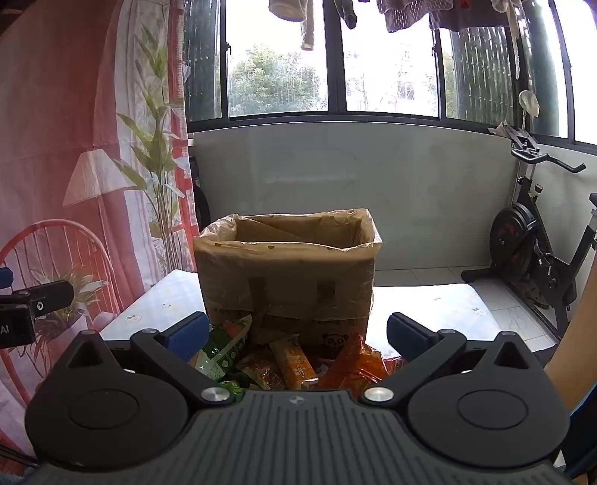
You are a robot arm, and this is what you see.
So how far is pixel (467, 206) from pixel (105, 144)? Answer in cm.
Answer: 201.6 cm
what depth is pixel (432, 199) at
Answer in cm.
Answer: 167.6 cm
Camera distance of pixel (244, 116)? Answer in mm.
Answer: 1682 mm
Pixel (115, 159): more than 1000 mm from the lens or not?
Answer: no
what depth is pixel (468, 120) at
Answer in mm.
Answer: 1583 mm
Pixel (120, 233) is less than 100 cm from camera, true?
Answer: yes
